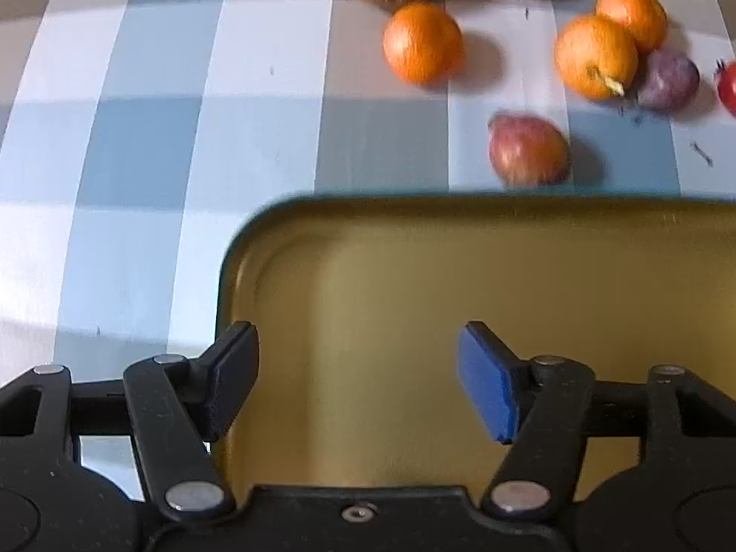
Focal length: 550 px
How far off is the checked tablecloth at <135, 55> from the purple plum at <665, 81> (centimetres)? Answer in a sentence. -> The segment joining the purple plum at <665, 81> and the checked tablecloth at <135, 55> has a length of 28.7 cm.
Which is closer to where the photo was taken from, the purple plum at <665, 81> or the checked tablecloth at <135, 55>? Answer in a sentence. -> Measured from the camera, the closer of the purple plum at <665, 81> and the checked tablecloth at <135, 55> is the purple plum.
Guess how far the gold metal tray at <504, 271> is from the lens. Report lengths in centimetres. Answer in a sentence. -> From where the picture was taken, the gold metal tray at <504, 271> is about 24.5 cm away.
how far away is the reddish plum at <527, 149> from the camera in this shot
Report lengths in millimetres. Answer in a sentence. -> The reddish plum at <527, 149> is at a depth of 233 mm.
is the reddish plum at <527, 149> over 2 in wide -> no
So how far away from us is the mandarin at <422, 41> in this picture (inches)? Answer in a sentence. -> The range from the camera to the mandarin at <422, 41> is 9.7 in.
